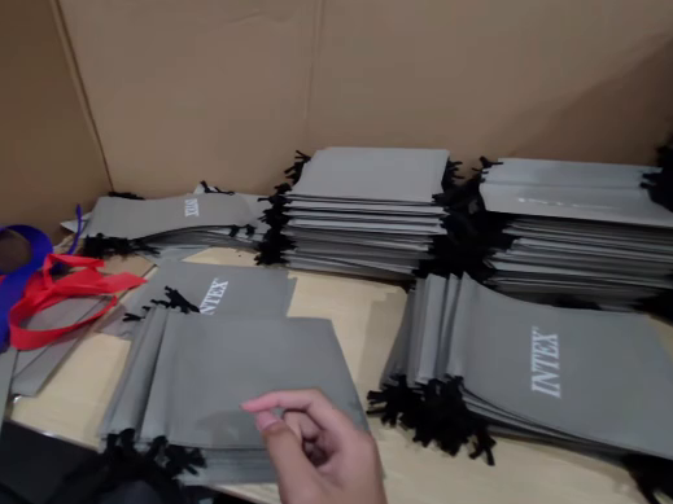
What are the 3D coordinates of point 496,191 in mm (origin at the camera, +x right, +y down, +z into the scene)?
(187, -99, 547)

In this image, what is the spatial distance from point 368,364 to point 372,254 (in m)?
0.179

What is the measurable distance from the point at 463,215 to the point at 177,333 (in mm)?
342

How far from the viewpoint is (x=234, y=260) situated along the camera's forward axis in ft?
1.877

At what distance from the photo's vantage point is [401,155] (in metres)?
0.600

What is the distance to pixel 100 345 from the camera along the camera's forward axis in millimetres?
393

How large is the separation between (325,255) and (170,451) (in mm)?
333

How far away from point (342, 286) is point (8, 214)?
0.445 metres

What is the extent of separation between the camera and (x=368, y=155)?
0.599m

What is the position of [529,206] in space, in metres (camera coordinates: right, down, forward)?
(0.206, -0.068, 0.506)

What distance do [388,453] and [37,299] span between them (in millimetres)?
408

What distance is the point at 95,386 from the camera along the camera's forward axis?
1.155 ft

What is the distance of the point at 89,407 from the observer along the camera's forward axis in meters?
0.330

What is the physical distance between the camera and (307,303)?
0.502 metres

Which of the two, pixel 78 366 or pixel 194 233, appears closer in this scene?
pixel 78 366

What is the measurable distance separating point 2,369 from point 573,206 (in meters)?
0.636

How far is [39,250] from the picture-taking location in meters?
0.461

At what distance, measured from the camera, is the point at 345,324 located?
476 millimetres

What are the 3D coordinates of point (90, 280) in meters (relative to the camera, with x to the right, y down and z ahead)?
(-0.313, 0.049, 0.470)
